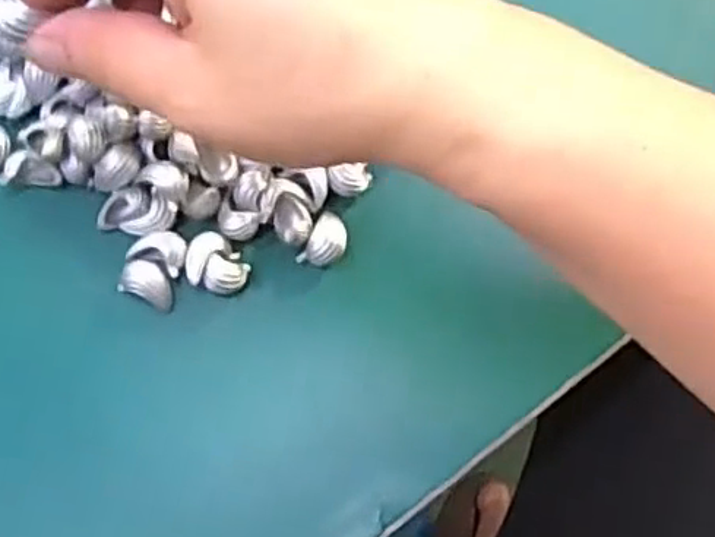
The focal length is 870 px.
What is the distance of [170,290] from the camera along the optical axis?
0.293m

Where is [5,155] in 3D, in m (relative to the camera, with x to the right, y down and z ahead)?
(-0.124, -0.040, 0.300)

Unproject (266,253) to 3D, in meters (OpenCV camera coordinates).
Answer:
(-0.032, -0.005, 0.302)

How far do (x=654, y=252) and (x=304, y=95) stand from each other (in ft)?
0.280

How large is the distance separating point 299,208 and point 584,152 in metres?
0.129

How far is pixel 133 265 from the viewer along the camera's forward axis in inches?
11.45

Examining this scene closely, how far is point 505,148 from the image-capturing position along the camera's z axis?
0.191 metres

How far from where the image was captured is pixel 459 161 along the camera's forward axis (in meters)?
0.195

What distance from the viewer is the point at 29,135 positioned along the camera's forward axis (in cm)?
29.4

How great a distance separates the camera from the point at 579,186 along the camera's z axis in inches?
7.55

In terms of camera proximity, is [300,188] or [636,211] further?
[300,188]

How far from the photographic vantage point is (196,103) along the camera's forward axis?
0.635ft

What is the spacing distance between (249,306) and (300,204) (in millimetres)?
41

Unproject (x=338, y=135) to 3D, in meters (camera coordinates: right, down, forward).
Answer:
(-0.004, -0.030, 0.193)

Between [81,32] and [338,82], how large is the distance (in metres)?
0.070

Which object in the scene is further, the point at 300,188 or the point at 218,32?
the point at 300,188

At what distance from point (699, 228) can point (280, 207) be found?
0.146 meters

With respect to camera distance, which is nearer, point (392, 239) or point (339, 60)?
point (339, 60)

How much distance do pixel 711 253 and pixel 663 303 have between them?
0.019 m

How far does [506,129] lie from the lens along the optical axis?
0.620ft

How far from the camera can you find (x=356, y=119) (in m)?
0.190
